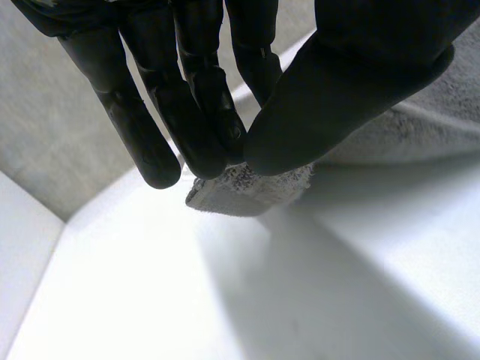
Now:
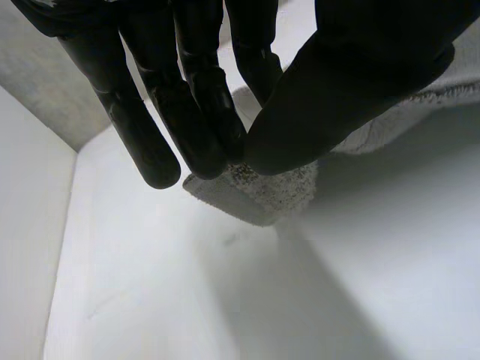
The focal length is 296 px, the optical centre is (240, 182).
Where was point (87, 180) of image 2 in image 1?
[64, 257]
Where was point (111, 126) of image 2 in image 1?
[104, 189]
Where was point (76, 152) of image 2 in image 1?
[64, 222]
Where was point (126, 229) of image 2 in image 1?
[83, 337]
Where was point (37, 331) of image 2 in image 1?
out of view
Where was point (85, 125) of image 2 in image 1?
[76, 191]
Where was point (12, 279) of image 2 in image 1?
out of view
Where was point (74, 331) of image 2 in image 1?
out of view
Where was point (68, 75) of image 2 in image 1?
[56, 137]
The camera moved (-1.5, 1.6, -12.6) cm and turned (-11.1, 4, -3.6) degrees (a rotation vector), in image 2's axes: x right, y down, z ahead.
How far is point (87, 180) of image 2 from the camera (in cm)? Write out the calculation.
Same point in image 1: (64, 257)
Lens distortion: small
With the camera's turn undone = (64, 257) rotated by (11.1, -4, 3.6) degrees = (37, 188)
Parallax in x = 37 - 87 = -50 px
Pixels from centre = 37 - 240 = -203 px
Depth = (focal length × move right - pixels from centre × move ahead) / parallax = (296 × (-1.5) - (-203) × (-12.6)) / (-50) = (-444 - 2557.8) / (-50) = -3001.8 / (-50) = 60.0 cm
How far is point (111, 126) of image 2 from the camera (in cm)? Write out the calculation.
Same point in image 1: (104, 189)
Lens distortion: small
With the camera's turn undone = (104, 189) rotated by (11.1, -4, 3.6) degrees = (77, 121)
Parallax in x = 77 - 111 = -34 px
Pixels from centre = 77 - 240 = -163 px
Depth = (focal length × move right - pixels from centre × move ahead) / parallax = (296 × (-1.5) - (-163) × (-12.6)) / (-34) = (-444 - 2053.8) / (-34) = -2497.8 / (-34) = 73.5 cm
